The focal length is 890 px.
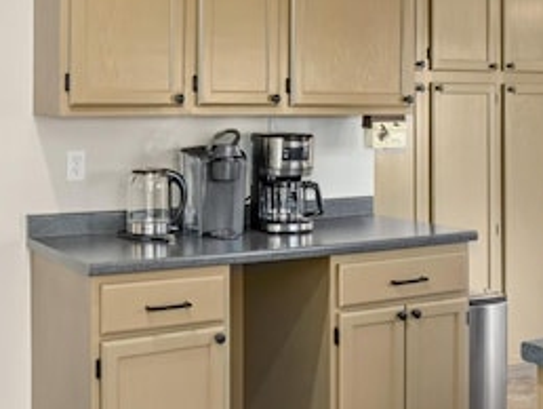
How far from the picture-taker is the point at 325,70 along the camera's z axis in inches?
133

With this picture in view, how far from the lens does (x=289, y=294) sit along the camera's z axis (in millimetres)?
3335

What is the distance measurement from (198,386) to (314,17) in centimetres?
142

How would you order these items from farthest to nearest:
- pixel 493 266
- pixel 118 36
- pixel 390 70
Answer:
pixel 493 266, pixel 390 70, pixel 118 36

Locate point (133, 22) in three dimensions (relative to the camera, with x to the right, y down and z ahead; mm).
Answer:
(-468, -618, 2953)

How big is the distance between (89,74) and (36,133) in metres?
0.38

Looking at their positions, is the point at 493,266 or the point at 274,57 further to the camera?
the point at 493,266

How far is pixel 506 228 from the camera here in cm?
480

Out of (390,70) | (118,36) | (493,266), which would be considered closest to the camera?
(118,36)

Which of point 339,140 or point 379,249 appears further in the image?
point 339,140

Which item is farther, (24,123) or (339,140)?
(339,140)

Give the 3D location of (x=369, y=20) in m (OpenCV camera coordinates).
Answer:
(0.37, -0.72, 3.48)

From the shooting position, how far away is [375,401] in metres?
3.23

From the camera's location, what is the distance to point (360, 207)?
394cm

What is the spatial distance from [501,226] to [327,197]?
4.44ft

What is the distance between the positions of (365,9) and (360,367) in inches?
53.1

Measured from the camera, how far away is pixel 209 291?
112 inches

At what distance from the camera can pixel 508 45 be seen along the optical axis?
4.72m

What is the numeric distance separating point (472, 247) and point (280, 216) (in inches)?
62.7

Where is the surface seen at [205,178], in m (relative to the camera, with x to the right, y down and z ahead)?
(-0.25, -0.10, 3.29)

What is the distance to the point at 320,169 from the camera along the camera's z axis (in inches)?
150

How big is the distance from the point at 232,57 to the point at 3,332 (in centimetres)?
128

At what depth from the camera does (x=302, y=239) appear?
10.4 ft
